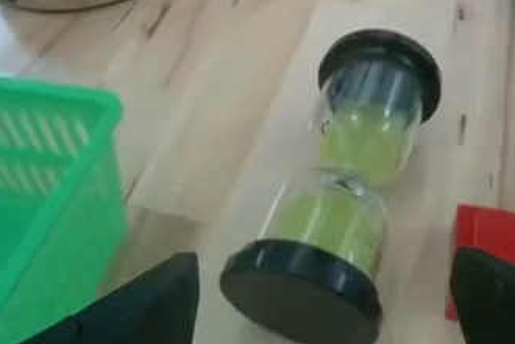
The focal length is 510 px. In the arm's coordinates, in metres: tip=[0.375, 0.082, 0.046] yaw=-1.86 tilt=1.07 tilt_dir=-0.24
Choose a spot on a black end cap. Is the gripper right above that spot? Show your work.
Black end cap: pixel (298, 288)
Where the gripper would land: (336, 333)
Gap right in the image ~ -0.009 m
Gap up in the image ~ 0.007 m
Image right, in the arm's axes = (cos(yaw), sin(yaw)) = (cos(-1.86), sin(-1.86)) = (-0.285, -0.958)
Image up, in the arm's axes = (-sin(yaw), cos(yaw)) = (0.958, -0.285)
Move = gap right * image right + gap up * image up = -0.009 * (-0.285, -0.958) + 0.007 * (0.958, -0.285) = (0.009, 0.007) m
Target = tip + move = (0.375, 0.082) + (0.009, 0.007) = (0.384, 0.089) m
Length of the move = sqrt(0.009**2 + 0.007**2) = 0.011 m
Lined up (within 0.02 m)? 0.011 < 0.02, so yes
